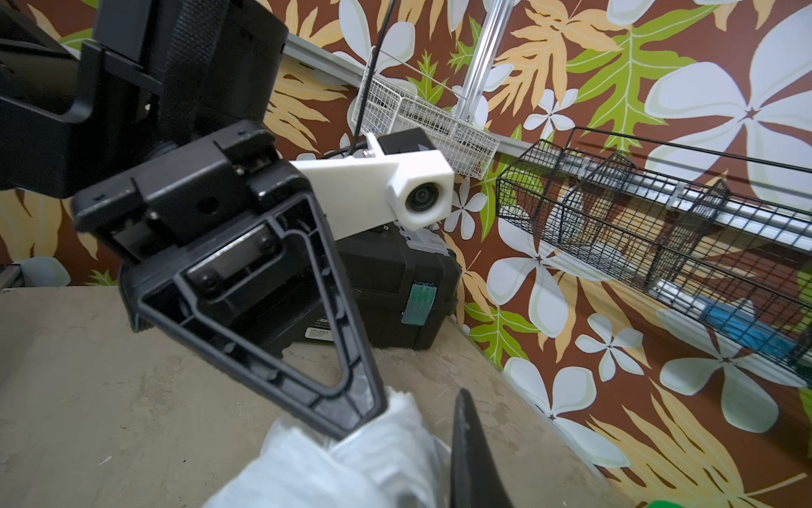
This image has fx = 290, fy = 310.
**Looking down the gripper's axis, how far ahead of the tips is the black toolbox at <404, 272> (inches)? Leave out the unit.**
13.0

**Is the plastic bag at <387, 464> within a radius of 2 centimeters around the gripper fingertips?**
no

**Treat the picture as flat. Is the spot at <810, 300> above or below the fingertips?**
above

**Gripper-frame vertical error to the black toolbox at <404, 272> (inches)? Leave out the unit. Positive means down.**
5.5

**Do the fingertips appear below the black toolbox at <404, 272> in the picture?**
yes

